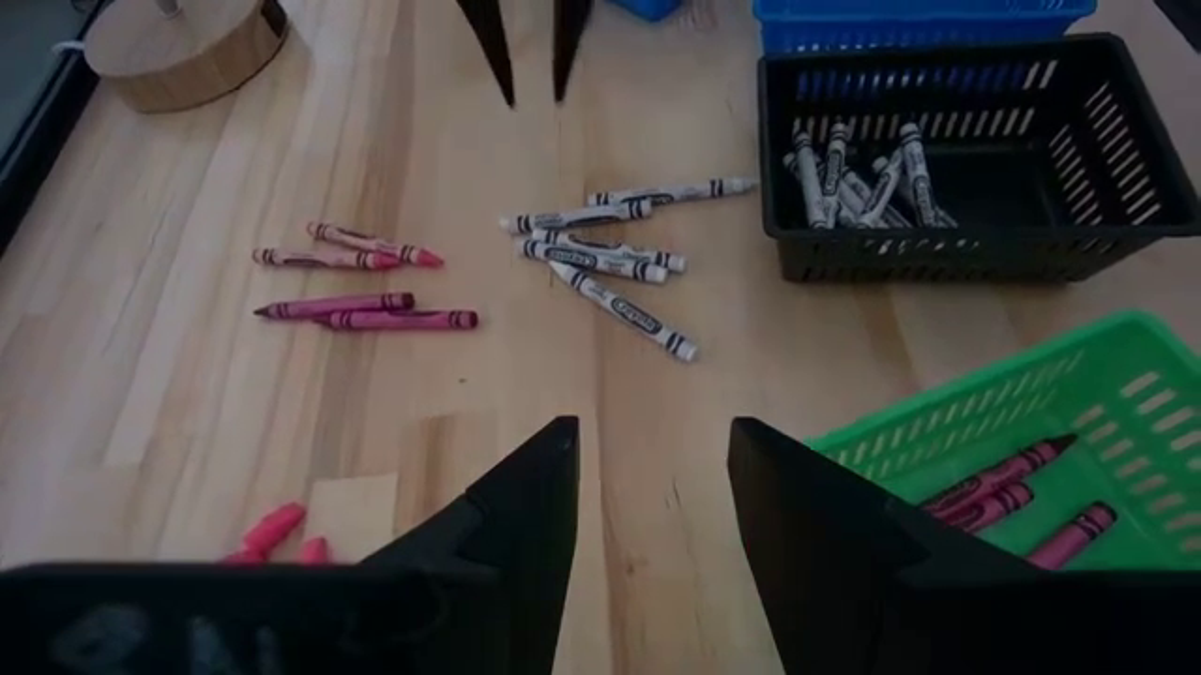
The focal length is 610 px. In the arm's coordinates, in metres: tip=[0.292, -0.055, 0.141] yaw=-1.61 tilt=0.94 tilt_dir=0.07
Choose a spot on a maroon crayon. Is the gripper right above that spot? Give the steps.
Maroon crayon: pixel (1094, 522)
Where the gripper would land: (687, 604)
Offset right in the picture ~ 0.146 m
Offset up in the picture ~ 0.021 m
Picture right, in the arm's axes = (cos(yaw), sin(yaw)) = (cos(-1.61), sin(-1.61)) = (-0.039, -0.999)
Picture up, in the arm's axes = (-sin(yaw), cos(yaw)) = (0.999, -0.039)
Move = offset right * picture right + offset up * picture up = 0.146 * (-0.039, -0.999) + 0.021 * (0.999, -0.039) = (0.015, -0.147) m
New position = tip + move = (0.292, -0.055) + (0.015, -0.147) = (0.307, -0.202) m
Distance to move = sqrt(0.015**2 + (-0.147)**2) = 0.148 m
Lined up (within 0.02 m)? 0.148 >= 0.02, so no
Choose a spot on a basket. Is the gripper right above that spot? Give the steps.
Basket: pixel (1057, 171)
Where the gripper would land: (687, 604)
Offset right in the picture ~ 0.190 m
Offset up in the picture ~ 0.183 m
Picture right, in the arm's axes = (cos(yaw), sin(yaw)) = (cos(-1.61), sin(-1.61)) = (-0.039, -0.999)
Picture up, in the arm's axes = (-sin(yaw), cos(yaw)) = (0.999, -0.039)
Move = offset right * picture right + offset up * picture up = 0.190 * (-0.039, -0.999) + 0.183 * (0.999, -0.039) = (0.175, -0.197) m
New position = tip + move = (0.292, -0.055) + (0.175, -0.197) = (0.467, -0.252) m
Distance to move = sqrt(0.175**2 + (-0.197)**2) = 0.264 m
Lined up (within 0.02 m)? 0.264 >= 0.02, so no
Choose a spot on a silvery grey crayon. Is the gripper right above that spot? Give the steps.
Silvery grey crayon: pixel (635, 317)
Where the gripper would land: (687, 604)
Offset right in the picture ~ -0.015 m
Offset up in the picture ~ 0.124 m
Picture right, in the arm's axes = (cos(yaw), sin(yaw)) = (cos(-1.61), sin(-1.61)) = (-0.039, -0.999)
Picture up, in the arm's axes = (-sin(yaw), cos(yaw)) = (0.999, -0.039)
Move = offset right * picture right + offset up * picture up = -0.015 * (-0.039, -0.999) + 0.124 * (0.999, -0.039) = (0.124, 0.010) m
New position = tip + move = (0.292, -0.055) + (0.124, 0.010) = (0.416, -0.045) m
Distance to move = sqrt(0.124**2 + 0.010**2) = 0.124 m
Lined up (within 0.02 m)? 0.124 >= 0.02, so no
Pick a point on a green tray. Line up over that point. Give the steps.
Green tray: pixel (1102, 385)
Where the gripper would land: (687, 604)
Offset right in the picture ~ 0.155 m
Offset up in the picture ~ 0.063 m
Picture right, in the arm's axes = (cos(yaw), sin(yaw)) = (cos(-1.61), sin(-1.61)) = (-0.039, -0.999)
Picture up, in the arm's axes = (-sin(yaw), cos(yaw)) = (0.999, -0.039)
Move = offset right * picture right + offset up * picture up = 0.155 * (-0.039, -0.999) + 0.063 * (0.999, -0.039) = (0.057, -0.157) m
New position = tip + move = (0.292, -0.055) + (0.057, -0.157) = (0.349, -0.212) m
Distance to move = sqrt(0.057**2 + (-0.157)**2) = 0.167 m
Lined up to begin with (within 0.02 m)? 0.167 >= 0.02, so no
